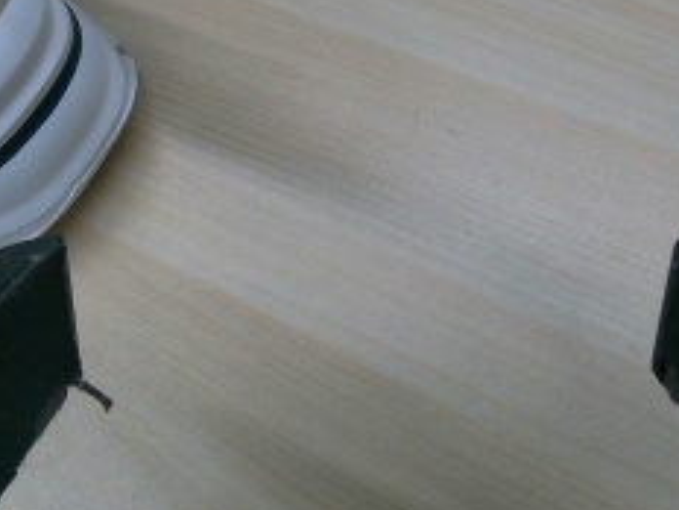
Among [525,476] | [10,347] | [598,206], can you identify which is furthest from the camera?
[598,206]

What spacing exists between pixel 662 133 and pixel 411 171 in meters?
0.065

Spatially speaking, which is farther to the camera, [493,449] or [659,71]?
[659,71]

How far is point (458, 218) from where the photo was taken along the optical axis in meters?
0.157

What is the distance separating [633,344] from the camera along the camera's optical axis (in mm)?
145

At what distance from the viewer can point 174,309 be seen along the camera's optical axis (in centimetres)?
15.0

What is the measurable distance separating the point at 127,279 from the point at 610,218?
0.118m

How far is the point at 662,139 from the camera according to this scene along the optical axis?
0.164 meters

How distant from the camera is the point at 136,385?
144 mm

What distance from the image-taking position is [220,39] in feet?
0.587

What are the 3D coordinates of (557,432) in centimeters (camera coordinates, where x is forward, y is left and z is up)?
(13.9, -4.6, -3.7)

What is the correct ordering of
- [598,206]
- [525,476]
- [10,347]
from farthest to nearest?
[598,206], [525,476], [10,347]

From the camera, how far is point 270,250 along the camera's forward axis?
155 millimetres

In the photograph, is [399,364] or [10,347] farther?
[399,364]

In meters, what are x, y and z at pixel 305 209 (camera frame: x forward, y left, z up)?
(0.159, 0.009, 0.011)

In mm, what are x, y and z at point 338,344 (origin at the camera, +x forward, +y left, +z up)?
(147, 1, -20)

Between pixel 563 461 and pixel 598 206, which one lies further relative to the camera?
pixel 598 206

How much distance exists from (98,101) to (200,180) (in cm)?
3.2

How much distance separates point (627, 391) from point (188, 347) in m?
0.097

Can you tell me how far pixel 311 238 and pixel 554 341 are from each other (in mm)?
60

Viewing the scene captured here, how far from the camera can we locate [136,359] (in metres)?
0.146

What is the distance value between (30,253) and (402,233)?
0.094m

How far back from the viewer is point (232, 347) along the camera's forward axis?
0.147 metres
